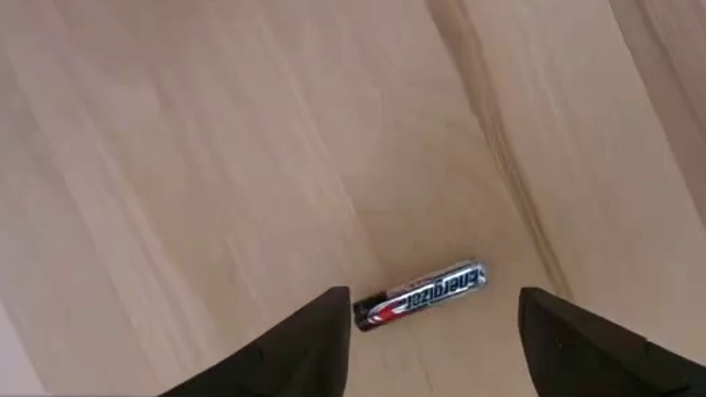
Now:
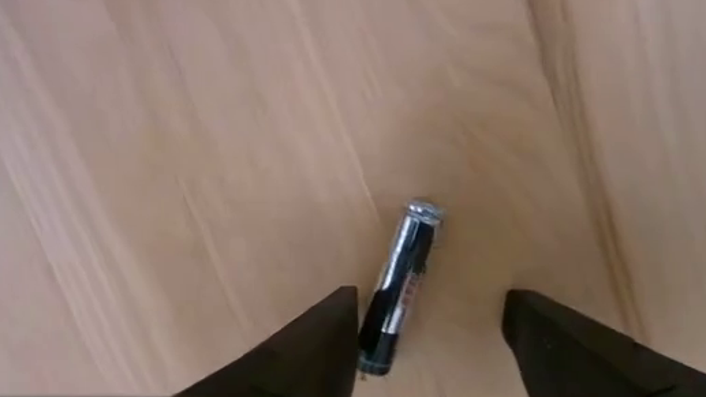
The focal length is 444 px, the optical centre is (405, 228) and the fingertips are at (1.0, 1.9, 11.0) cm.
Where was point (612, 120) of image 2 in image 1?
[526, 143]
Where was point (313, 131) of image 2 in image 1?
[313, 174]
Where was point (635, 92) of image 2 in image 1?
[540, 121]
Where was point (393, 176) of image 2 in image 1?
[375, 202]
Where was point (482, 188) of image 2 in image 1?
[440, 204]
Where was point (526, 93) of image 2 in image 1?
[461, 127]
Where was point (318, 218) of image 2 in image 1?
[321, 239]
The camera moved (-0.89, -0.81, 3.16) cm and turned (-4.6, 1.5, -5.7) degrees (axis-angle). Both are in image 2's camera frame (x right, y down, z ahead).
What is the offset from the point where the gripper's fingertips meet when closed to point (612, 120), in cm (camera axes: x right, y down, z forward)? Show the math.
Match in image 1: (526, 143)
Lens distortion: small
Without the rotation = (526, 143) rotated by (4.6, -1.5, 5.7) degrees = (525, 118)
Shift in x = 525 − 612 = -87 px
Pixels from centre = 525 − 405 = 120 px
Depth = (focal length × move right − pixels from centre × move ahead) / shift = (444 × (-0.89) − 120 × 3.16) / (-87) = (-395.16 − 379.2) / (-87) = -774.36 / (-87) = 8.9 cm
Right of the camera = (x − centre x) × depth / focal length = (612 − 405) × 8.9 / 444 = 4.1 cm
Down from the camera = (y − centre y) × depth / focal length = (120 − 228) × 8.9 / 444 = -2.2 cm
Offset = (right, down, depth) − fingertips = (4.1, -2.2, 8.9) − (1.0, 1.9, 11.0) = (3.1, -4.1, -2.1) cm
Between the fingers? no
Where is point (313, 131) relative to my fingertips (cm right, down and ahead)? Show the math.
Match in image 1: (313, 174)
Lens distortion: small
Without the rotation = (313, 174) rotated by (4.6, -1.5, 5.7) degrees = (307, 127)
Shift in x = 307 − 313 = -6 px, too small to triangulate
Estimated depth ≈ 10.1 cm
Right of the camera = (x − centre x) × depth / focal length = (313 − 405) × 10.1 / 444 = -2.1 cm
Down from the camera = (y − centre y) × depth / focal length = (131 − 228) × 10.1 / 444 = -2.2 cm
Offset = (right, down, depth) − fingertips = (-2.1, -2.2, 10.1) − (1.0, 1.9, 11.0) = (-3.1, -4.1, -0.9) cm
Between the fingers? no
